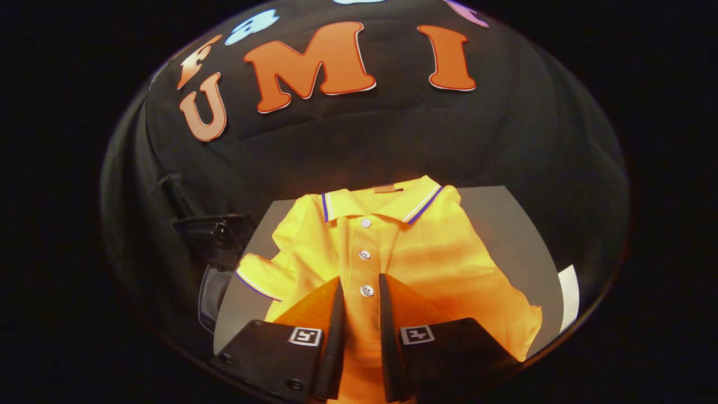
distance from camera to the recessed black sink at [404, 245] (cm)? Not found
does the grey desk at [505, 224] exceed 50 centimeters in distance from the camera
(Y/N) N
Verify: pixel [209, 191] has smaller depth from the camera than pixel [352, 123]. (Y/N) N
